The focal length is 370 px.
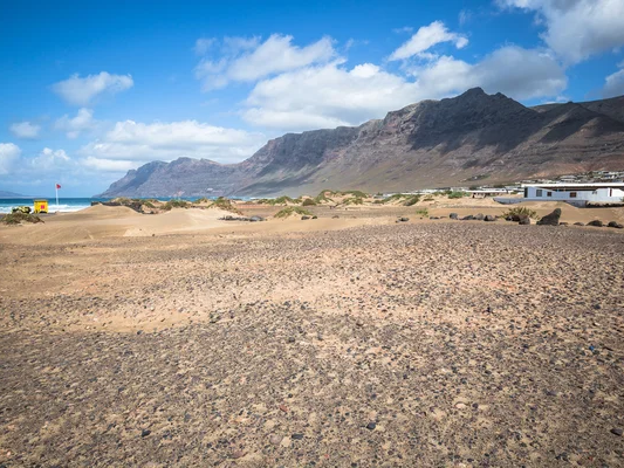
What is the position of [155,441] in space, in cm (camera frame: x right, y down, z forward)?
(-134, 177, 311)

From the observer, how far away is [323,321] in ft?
19.3

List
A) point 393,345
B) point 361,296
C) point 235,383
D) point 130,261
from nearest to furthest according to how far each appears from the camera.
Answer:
1. point 235,383
2. point 393,345
3. point 361,296
4. point 130,261

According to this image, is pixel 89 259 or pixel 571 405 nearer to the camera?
pixel 571 405

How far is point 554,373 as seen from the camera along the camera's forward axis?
405 cm

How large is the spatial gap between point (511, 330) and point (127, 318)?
617 centimetres

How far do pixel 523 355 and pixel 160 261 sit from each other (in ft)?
34.9

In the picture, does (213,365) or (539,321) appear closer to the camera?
(213,365)

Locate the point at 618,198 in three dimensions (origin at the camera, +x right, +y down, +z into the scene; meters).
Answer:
(28.09, -3.26, 34.02)

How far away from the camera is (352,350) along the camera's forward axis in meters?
4.77

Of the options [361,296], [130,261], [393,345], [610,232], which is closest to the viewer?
[393,345]

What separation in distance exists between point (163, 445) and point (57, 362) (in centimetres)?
251

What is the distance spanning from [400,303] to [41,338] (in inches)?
227

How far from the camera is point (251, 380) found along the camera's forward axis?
405 centimetres

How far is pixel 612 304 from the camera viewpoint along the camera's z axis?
616 centimetres

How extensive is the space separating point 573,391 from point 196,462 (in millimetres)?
3628

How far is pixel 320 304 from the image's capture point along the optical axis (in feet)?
22.1

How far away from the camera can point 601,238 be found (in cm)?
1329

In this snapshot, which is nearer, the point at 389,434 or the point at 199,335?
the point at 389,434

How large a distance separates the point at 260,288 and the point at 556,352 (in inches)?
212

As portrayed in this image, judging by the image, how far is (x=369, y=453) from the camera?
9.66 ft

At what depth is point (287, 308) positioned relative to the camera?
21.6 feet

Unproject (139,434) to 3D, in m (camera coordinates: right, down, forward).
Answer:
(-1.51, 1.76, 3.20)
